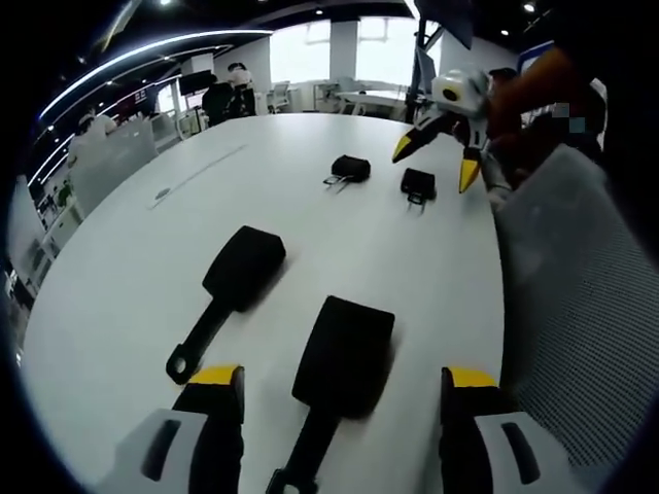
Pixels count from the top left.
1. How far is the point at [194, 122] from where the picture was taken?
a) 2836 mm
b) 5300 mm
a
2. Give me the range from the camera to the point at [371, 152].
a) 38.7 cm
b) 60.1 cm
a
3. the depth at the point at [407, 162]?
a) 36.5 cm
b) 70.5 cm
a
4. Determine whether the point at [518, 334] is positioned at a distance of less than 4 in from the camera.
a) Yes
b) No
b
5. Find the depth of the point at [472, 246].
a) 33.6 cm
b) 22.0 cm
b
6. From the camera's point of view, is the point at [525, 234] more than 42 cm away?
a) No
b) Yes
a
